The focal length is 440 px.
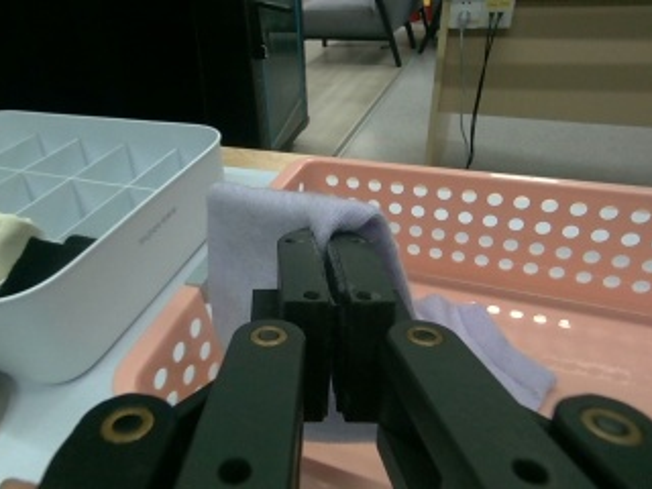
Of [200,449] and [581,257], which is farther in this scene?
[581,257]

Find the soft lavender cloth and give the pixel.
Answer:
[261, 239]

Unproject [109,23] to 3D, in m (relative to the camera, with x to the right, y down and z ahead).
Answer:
(-0.619, -0.632, 1.203)

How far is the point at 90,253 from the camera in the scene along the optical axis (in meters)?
0.239

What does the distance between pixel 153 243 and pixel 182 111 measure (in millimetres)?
1272

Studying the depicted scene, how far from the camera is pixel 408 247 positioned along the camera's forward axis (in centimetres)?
32.1

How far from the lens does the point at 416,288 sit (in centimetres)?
31.8

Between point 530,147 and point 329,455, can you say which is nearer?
point 329,455

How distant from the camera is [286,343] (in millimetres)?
68

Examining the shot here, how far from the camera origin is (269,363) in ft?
0.207

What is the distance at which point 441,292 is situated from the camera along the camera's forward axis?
31.4 centimetres

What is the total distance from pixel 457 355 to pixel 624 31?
4.983 feet

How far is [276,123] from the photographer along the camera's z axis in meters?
1.751

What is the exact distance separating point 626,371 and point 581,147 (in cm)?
200.7

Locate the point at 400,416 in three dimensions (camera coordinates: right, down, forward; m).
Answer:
(0.012, 0.028, 0.074)

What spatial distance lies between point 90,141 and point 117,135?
0.038m

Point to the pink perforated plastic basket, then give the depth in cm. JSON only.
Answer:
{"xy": [587, 265], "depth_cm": 28.7}

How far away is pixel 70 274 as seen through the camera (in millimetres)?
228

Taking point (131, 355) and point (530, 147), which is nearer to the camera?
point (131, 355)
